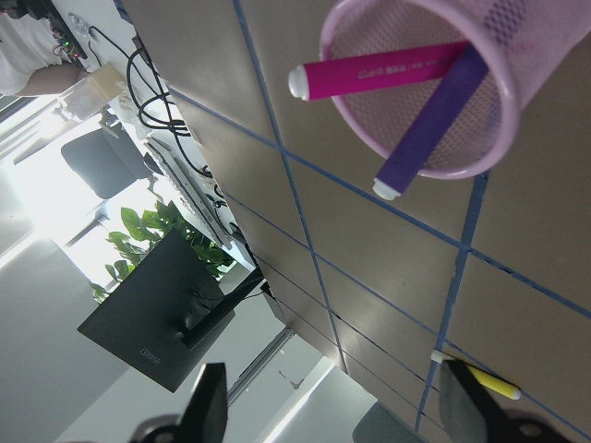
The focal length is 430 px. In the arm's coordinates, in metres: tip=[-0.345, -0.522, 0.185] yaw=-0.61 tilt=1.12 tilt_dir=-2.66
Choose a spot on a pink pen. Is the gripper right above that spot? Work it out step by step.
Pink pen: at (319, 80)
Where the gripper would land: (568, 94)
Error right in the picture ~ -0.079 m
Error up in the picture ~ 0.040 m
Picture right, in the arm's axes = (cos(yaw), sin(yaw)) = (cos(-0.61), sin(-0.61)) = (0.820, -0.573)
Picture up, in the arm's axes = (-sin(yaw), cos(yaw)) = (0.573, 0.820)
Move = error right * picture right + error up * picture up = -0.079 * (0.820, -0.573) + 0.040 * (0.573, 0.820) = (-0.042, 0.078) m
New position = tip + move = (-0.345, -0.522) + (-0.042, 0.078) = (-0.387, -0.444) m
Length of the move = sqrt((-0.042)**2 + 0.078**2) = 0.089 m
Lined up (within 0.02 m)? 0.089 >= 0.02, so no
